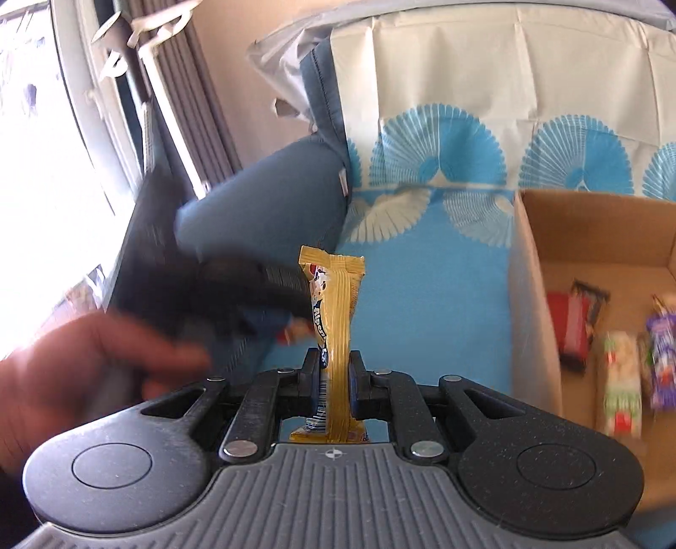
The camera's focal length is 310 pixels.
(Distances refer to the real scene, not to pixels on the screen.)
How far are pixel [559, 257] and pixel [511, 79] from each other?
~14.0 inches.
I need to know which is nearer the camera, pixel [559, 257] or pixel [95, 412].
Pixel [95, 412].
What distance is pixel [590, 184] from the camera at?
~17.0 inches.
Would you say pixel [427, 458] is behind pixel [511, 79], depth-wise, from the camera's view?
No.
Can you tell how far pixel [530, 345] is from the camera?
~7.8 inches.
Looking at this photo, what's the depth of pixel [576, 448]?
~1.8 inches.
